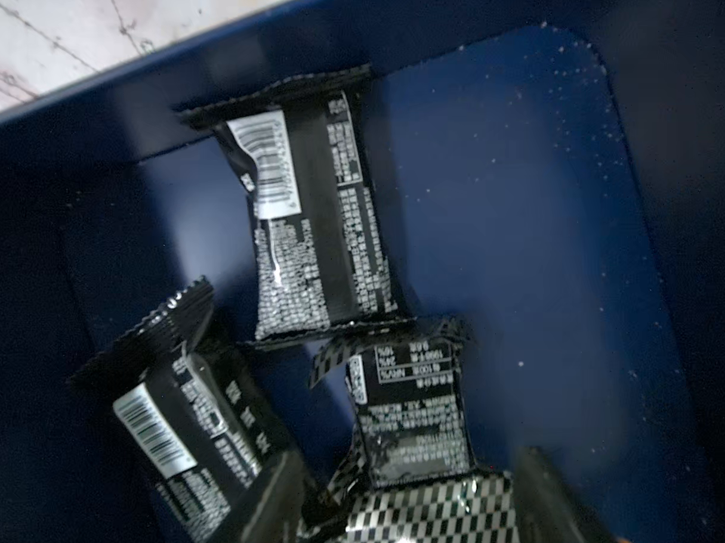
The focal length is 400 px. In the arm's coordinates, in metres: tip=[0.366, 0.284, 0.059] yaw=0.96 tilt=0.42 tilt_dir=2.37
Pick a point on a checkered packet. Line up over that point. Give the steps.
Checkered packet: pixel (432, 517)
Going straight down, the gripper lands at: (400, 426)
Offset right in the image ≈ 0.009 m
Offset up in the image ≈ -0.027 m
Image right, in the arm's axes = (cos(yaw), sin(yaw)) = (cos(0.96), sin(0.96)) = (0.574, 0.819)
Image up, in the arm's axes = (-sin(yaw), cos(yaw)) = (-0.819, 0.574)
Move = offset right × image right + offset up × image up = 0.009 × (0.574, 0.819) + (-0.027) × (-0.819, 0.574) = (0.027, -0.008) m
Target = tip + move = (0.366, 0.284) + (0.027, -0.008) = (0.393, 0.276) m
Length of the move = √(0.027² + (-0.008)²) = 0.028 m
Already lined up (within 0.02 m)? 0.028 ≥ 0.02, so no
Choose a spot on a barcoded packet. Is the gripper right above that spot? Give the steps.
Barcoded packet: pixel (312, 215)
Going straight down, the gripper lands at: (400, 426)
Offset right in the image ≈ -0.025 m
Offset up in the image ≈ 0.057 m
Image right, in the arm's axes = (cos(yaw), sin(yaw)) = (cos(0.96), sin(0.96)) = (0.574, 0.819)
Image up, in the arm's axes = (-sin(yaw), cos(yaw)) = (-0.819, 0.574)
Move = offset right × image right + offset up × image up = -0.025 × (0.574, 0.819) + 0.057 × (-0.819, 0.574) = (-0.061, 0.012) m
Target = tip + move = (0.366, 0.284) + (-0.061, 0.012) = (0.305, 0.296) m
Length of the move = √((-0.061)² + 0.012²) = 0.062 m
Lined up (within 0.02 m)? 0.062 ≥ 0.02, so no
